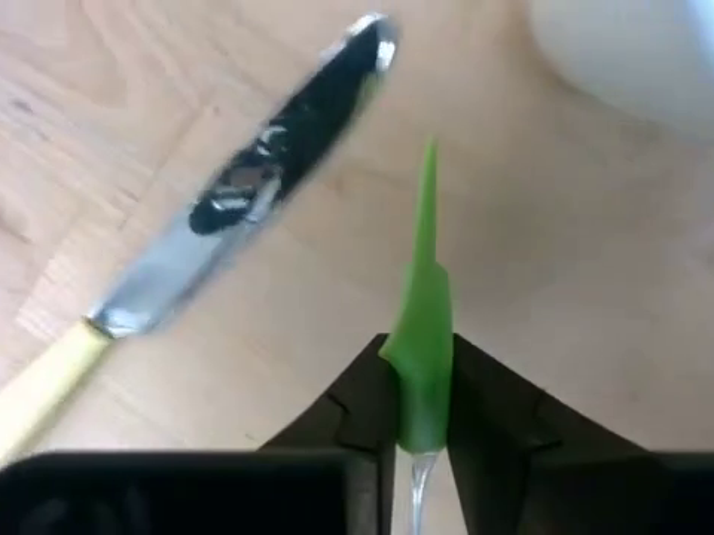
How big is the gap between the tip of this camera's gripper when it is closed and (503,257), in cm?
3.5

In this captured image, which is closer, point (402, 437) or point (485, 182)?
point (402, 437)

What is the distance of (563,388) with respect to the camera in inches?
5.20

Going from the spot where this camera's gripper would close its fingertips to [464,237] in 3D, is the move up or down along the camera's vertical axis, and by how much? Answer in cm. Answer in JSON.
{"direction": "up", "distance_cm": 2.7}

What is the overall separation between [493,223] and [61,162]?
0.368 feet

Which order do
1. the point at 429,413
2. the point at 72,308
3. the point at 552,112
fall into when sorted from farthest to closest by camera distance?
1. the point at 72,308
2. the point at 552,112
3. the point at 429,413

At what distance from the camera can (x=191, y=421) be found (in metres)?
0.151

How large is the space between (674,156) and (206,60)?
0.111 m

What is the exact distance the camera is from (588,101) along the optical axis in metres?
0.107

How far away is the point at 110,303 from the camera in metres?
0.138

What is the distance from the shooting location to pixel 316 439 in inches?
2.40

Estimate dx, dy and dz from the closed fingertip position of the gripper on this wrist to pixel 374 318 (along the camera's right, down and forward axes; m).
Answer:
(-0.008, -0.005, 0.023)

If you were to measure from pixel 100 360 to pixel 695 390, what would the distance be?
0.171 meters

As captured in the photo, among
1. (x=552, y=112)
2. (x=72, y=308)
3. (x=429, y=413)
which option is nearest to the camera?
(x=429, y=413)

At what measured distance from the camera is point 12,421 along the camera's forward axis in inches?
6.26

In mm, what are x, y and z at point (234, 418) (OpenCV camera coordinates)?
(-38, 47, 149)

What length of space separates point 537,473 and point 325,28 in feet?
0.322

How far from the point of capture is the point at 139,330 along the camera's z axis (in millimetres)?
141

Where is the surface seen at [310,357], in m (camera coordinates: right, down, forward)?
(-0.013, 0.026, 0.138)

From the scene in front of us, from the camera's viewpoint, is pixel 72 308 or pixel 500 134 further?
pixel 72 308

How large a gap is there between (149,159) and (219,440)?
88 millimetres

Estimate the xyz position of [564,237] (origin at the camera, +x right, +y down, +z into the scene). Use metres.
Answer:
(0.051, -0.008, 0.118)

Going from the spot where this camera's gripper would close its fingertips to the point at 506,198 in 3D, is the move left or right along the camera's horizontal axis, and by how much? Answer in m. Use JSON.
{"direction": "right", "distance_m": 0.023}

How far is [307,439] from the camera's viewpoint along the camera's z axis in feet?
0.200

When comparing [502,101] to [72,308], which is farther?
[72,308]

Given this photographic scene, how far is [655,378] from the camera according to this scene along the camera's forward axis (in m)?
0.128

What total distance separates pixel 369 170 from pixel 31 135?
0.088 metres
